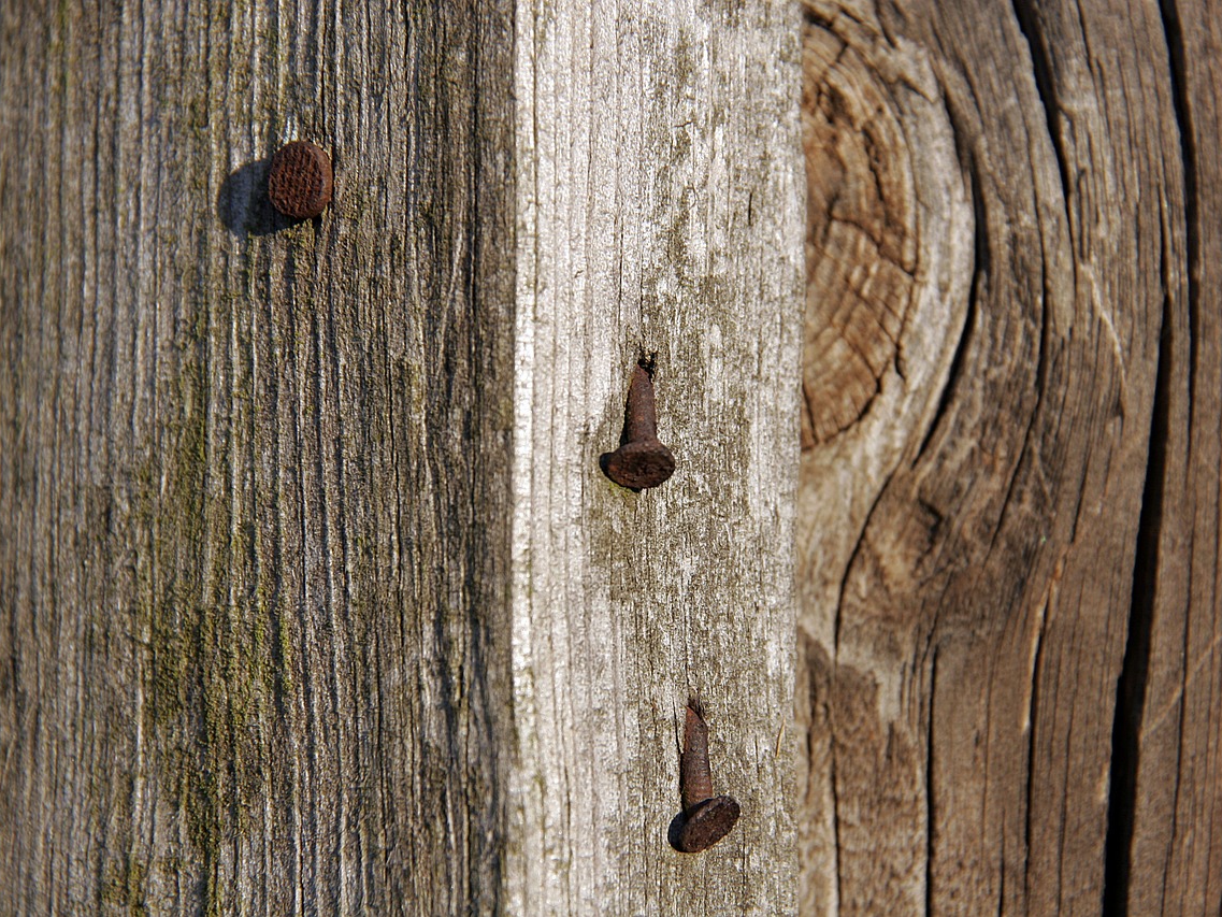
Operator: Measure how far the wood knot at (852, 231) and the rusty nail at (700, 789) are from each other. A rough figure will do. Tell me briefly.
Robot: Straight line: 9 centimeters.
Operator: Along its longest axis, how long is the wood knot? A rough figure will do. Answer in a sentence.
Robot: It measures roughly 7 centimeters.
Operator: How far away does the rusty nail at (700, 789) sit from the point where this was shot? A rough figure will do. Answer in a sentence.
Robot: It's about 16 centimeters away.
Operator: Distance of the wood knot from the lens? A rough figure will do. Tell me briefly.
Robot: Around 19 centimeters.
